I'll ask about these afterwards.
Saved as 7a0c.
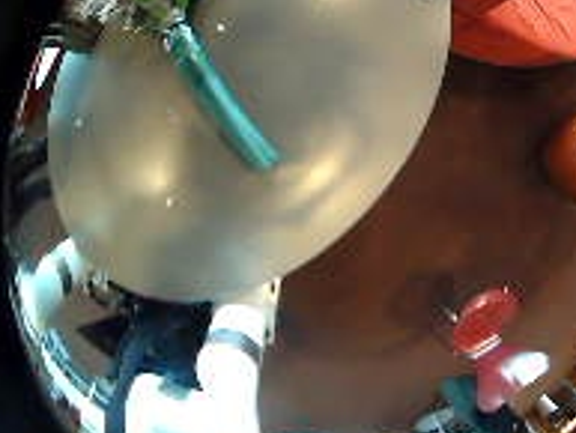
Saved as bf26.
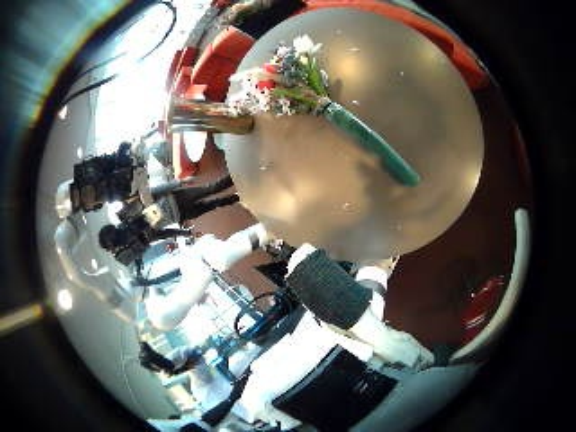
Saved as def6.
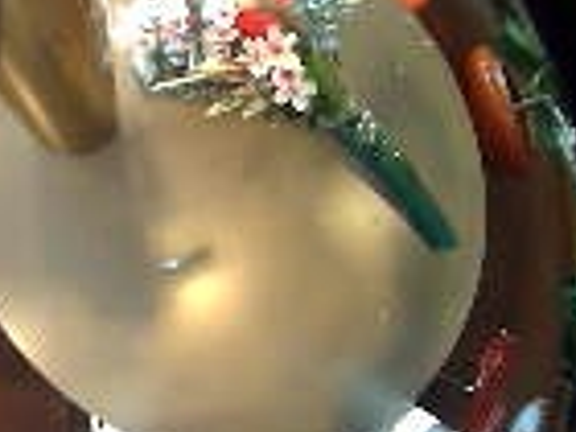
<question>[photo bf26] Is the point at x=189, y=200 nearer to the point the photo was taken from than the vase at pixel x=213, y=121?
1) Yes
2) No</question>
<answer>2</answer>
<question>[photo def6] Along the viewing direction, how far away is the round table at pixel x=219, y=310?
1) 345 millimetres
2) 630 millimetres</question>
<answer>1</answer>
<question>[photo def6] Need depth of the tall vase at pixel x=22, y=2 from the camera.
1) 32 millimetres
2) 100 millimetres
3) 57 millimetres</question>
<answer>2</answer>
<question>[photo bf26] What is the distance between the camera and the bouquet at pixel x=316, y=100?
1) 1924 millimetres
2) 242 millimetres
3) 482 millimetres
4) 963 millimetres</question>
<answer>2</answer>
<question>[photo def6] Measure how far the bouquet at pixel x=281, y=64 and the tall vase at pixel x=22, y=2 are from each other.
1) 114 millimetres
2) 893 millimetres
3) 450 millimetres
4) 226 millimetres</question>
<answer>4</answer>
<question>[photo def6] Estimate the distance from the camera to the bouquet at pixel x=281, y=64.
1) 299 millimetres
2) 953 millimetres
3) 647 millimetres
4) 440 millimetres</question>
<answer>1</answer>
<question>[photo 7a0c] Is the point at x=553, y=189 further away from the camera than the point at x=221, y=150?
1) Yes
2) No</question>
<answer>1</answer>
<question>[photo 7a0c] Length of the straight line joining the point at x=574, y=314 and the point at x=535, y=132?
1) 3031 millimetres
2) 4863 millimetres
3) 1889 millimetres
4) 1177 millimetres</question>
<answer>1</answer>
